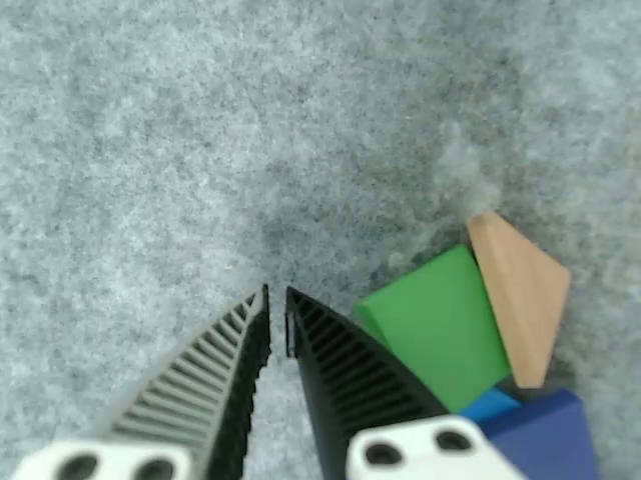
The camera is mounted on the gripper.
Where along the depth axis is point (407, 163), counting from the camera?
Answer: 122 millimetres.
Is point (397, 284) out past 200 millimetres from the camera? Answer yes or no.
Answer: No.
How far is point (387, 324) from where the picture was taken?
Answer: 109 millimetres.
distance camera point (199, 109)
Answer: 123 millimetres.
